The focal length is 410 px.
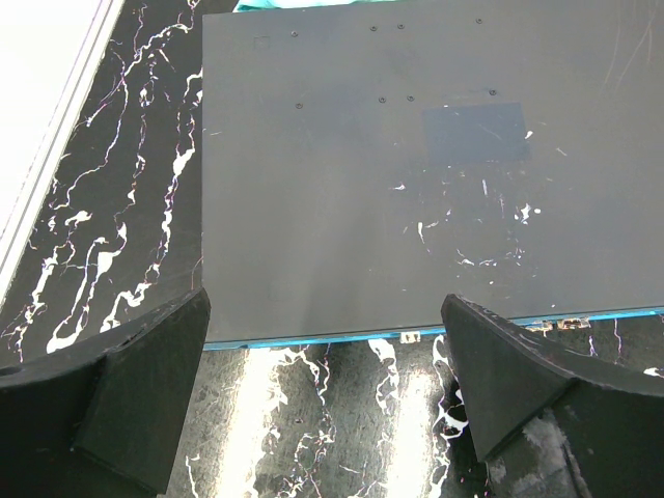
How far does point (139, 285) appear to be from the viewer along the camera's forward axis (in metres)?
0.338

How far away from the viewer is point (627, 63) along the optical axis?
334mm

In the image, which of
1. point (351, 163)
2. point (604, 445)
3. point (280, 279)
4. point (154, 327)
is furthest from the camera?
point (351, 163)

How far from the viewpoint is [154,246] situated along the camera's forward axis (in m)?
0.346

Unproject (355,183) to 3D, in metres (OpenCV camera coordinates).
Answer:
(0.017, -0.054, 0.312)

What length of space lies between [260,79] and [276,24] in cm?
5.7

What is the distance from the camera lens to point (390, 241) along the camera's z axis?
0.300 metres

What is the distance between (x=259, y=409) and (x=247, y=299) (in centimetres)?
9.2

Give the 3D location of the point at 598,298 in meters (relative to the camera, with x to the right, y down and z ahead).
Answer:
(0.191, 0.033, 0.289)

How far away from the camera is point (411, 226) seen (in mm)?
303

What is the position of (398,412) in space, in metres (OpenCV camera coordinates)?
(0.051, 0.123, 0.312)

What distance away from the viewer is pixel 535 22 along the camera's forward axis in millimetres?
345

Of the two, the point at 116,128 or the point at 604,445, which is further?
the point at 116,128

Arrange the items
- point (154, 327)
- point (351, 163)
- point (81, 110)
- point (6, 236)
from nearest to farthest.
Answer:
point (154, 327) < point (351, 163) < point (6, 236) < point (81, 110)

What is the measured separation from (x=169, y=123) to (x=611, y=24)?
15.71 inches

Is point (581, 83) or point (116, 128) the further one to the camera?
point (116, 128)

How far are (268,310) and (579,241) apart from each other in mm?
235

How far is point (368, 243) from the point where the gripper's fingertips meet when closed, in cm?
15.6

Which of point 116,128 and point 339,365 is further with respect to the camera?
point 116,128

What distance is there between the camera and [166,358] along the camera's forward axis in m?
0.109

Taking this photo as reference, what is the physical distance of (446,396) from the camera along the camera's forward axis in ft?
1.031

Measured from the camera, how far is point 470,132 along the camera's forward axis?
0.321 m

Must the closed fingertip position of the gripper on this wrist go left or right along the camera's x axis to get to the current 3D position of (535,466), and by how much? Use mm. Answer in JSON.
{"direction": "right", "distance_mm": 46}

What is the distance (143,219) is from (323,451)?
244mm

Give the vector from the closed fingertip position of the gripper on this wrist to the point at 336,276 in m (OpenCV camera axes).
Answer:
(0.004, -0.002, 0.145)

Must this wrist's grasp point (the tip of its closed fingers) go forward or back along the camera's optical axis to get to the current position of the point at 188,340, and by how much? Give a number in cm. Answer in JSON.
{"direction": "back", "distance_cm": 2.3}

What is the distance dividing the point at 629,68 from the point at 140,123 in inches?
16.89
